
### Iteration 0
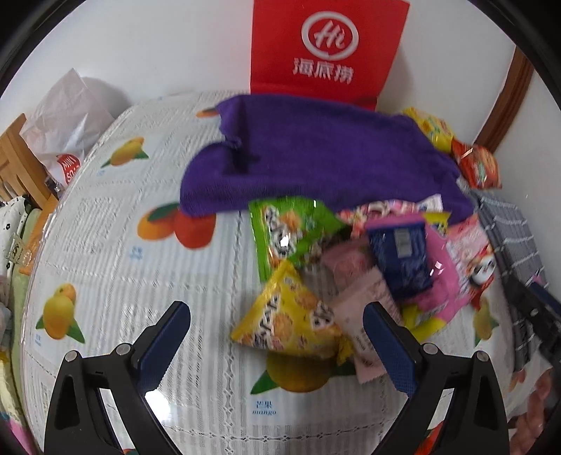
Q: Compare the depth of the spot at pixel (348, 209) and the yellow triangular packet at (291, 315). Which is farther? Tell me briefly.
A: The farther one is the spot at pixel (348, 209).

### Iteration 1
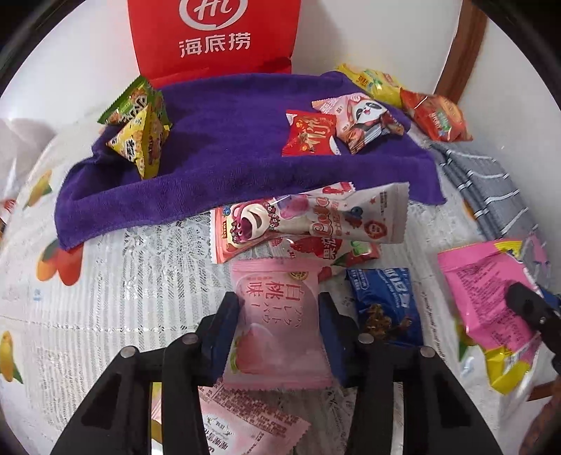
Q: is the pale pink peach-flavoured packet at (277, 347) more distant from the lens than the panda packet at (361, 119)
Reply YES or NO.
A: NO
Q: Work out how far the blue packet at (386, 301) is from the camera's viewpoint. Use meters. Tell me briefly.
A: Roughly 0.12 m.
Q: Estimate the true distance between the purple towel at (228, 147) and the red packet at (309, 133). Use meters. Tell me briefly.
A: Roughly 0.08 m in a straight line.
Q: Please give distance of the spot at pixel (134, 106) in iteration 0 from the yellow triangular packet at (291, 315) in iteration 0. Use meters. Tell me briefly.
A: About 0.52 m apart.
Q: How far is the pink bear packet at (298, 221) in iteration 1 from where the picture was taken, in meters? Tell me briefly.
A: I'd say 0.12 m.
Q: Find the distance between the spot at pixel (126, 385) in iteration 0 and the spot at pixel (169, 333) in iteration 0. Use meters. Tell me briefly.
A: About 0.04 m, straight-line.
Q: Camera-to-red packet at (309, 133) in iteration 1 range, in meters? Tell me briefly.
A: Around 0.18 m.
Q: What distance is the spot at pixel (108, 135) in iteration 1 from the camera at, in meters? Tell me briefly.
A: 0.15 m or so.
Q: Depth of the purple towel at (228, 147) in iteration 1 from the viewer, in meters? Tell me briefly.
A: Its depth is about 0.19 m.
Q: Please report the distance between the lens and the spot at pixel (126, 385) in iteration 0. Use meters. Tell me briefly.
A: I'd estimate 0.04 m.
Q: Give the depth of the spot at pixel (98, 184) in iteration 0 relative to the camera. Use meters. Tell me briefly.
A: The depth is 0.21 m.
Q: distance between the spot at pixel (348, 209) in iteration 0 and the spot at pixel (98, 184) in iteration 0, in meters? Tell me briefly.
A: Roughly 0.32 m in a straight line.
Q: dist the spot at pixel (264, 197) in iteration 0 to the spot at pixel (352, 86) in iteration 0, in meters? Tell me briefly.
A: Around 0.27 m, point to point.
